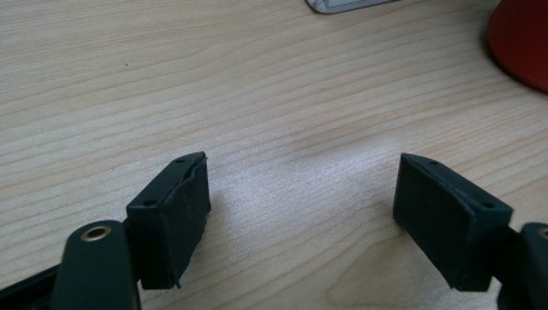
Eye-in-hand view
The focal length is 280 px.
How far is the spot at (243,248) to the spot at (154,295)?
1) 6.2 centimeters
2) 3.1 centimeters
2) 3.1 centimeters
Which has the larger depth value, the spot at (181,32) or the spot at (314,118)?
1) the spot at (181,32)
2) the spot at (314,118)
1) the spot at (181,32)
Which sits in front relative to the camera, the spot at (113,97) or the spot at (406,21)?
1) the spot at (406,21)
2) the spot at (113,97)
2) the spot at (113,97)
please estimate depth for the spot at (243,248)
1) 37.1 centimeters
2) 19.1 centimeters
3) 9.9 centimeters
3) 9.9 centimeters
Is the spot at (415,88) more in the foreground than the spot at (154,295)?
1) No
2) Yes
1) No
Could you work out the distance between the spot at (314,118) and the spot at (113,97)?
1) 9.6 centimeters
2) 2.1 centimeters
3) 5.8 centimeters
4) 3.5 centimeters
1) 9.6 centimeters
